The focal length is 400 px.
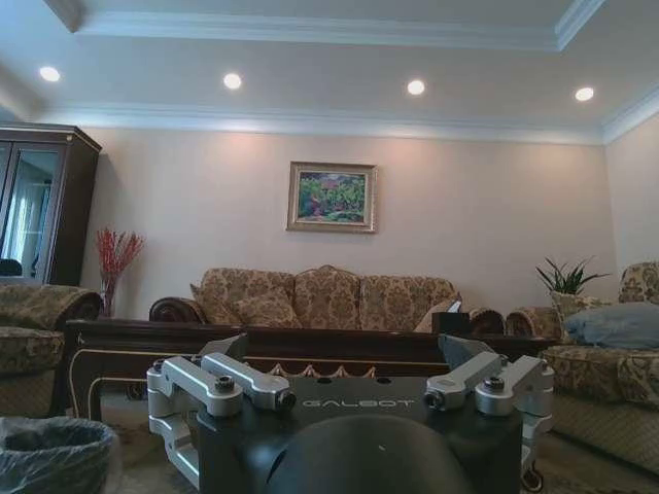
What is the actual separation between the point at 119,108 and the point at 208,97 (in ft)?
2.982

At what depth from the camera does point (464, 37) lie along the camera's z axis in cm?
288.4

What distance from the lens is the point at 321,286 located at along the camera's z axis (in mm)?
3266

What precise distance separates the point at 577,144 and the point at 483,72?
1414 mm

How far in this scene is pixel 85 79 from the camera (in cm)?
345.2

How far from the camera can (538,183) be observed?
12.382ft

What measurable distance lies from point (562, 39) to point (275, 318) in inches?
112.59

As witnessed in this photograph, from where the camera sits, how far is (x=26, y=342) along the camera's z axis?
1.651 m

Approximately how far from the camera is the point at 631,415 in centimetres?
153.2

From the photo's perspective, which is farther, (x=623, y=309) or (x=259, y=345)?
(x=623, y=309)

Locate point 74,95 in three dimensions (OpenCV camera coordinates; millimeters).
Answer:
(-2309, -1419, 3693)

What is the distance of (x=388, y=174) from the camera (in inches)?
148.41

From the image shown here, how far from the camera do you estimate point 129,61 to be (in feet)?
10.489

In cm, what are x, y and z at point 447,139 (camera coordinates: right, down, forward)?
(117.2, -104.4, 384.5)

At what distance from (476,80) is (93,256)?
3630mm

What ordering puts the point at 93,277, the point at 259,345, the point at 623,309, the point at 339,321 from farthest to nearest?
the point at 93,277
the point at 339,321
the point at 623,309
the point at 259,345

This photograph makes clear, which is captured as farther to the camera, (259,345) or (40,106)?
(40,106)

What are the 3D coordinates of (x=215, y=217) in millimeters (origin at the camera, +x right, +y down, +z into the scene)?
(-989, -282, 3667)

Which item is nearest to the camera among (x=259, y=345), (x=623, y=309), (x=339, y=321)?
(x=259, y=345)

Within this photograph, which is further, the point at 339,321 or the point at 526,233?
the point at 526,233

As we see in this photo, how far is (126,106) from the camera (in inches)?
150.02

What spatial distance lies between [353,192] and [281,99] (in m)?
1.072

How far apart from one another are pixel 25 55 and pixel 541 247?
462.6 centimetres
